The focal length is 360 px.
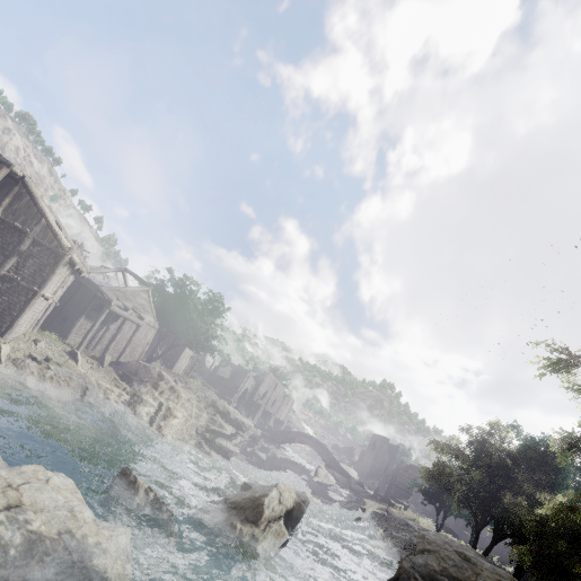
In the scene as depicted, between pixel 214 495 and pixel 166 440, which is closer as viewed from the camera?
pixel 214 495

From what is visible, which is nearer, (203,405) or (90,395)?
(90,395)

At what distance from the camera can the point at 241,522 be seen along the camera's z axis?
14.5 m

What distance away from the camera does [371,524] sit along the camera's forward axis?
31.8 m

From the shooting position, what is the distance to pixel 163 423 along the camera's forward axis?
101ft

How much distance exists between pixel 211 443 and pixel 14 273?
80.2 ft

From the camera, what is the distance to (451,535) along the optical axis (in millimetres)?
44854

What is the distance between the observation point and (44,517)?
28.2 feet

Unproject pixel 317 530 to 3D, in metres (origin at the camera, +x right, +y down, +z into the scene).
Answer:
(1.94, 17.32, 24.58)

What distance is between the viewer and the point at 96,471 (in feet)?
52.9

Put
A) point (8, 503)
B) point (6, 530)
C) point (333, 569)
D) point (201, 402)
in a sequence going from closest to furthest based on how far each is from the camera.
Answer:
point (6, 530), point (8, 503), point (333, 569), point (201, 402)

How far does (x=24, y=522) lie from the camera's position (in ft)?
25.7

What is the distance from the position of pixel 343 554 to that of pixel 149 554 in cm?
1415

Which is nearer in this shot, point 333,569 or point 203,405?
point 333,569

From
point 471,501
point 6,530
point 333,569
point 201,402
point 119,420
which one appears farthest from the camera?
point 201,402

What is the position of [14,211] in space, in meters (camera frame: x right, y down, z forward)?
(-17.96, -4.98, 24.19)

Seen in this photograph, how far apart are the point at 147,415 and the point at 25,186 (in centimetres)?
1901

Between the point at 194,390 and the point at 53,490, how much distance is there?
34157mm

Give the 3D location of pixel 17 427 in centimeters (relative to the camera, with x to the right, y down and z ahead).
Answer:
(-1206, 611, 1569)

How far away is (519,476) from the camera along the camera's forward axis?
23651 millimetres

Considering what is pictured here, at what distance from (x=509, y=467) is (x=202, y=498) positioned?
2089 centimetres

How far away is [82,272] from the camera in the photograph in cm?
2710

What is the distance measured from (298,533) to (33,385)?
1819 centimetres
